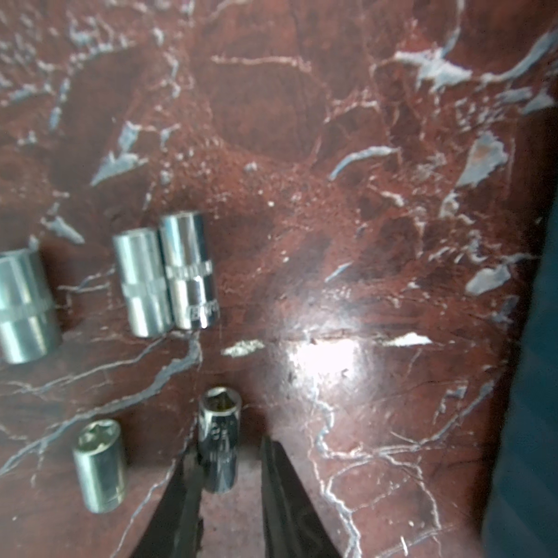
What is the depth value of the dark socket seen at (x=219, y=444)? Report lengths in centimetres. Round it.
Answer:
9 centimetres
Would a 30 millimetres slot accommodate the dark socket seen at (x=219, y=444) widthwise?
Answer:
Yes
